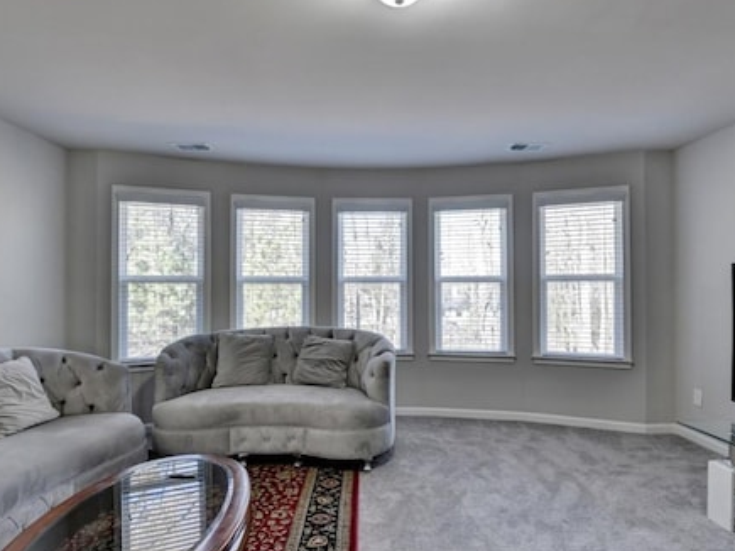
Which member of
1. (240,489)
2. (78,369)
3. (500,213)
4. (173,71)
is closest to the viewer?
(240,489)

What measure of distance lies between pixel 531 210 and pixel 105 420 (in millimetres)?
3945

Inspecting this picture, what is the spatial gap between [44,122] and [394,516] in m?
3.64

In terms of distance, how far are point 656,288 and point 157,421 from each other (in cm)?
428

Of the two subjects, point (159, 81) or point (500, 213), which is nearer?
point (159, 81)

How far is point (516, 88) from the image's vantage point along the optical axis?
2966 mm

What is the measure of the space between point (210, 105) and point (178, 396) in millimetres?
2156

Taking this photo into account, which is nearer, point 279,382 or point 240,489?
point 240,489

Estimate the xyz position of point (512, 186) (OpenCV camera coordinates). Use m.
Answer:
(1.40, -0.85, 4.72)

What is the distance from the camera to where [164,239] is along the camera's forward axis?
4.40m

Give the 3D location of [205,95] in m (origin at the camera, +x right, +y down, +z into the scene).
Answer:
(-1.02, -1.13, 3.02)

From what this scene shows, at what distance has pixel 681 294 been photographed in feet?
13.9

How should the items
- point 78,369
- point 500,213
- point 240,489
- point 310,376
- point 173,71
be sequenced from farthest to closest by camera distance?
point 500,213, point 310,376, point 78,369, point 173,71, point 240,489

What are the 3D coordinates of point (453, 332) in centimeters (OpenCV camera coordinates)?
(85, 57, 482)

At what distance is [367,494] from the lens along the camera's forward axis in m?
3.01

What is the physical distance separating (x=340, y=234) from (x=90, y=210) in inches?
89.6

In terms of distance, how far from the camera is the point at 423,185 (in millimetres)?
4901

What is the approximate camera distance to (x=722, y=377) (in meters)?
3.76

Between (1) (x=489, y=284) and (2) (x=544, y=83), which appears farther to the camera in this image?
(1) (x=489, y=284)

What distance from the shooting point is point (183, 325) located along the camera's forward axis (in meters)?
4.44

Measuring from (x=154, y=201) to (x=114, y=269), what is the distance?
70 cm

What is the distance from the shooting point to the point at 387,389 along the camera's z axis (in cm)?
359

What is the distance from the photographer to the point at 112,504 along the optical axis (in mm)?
2022
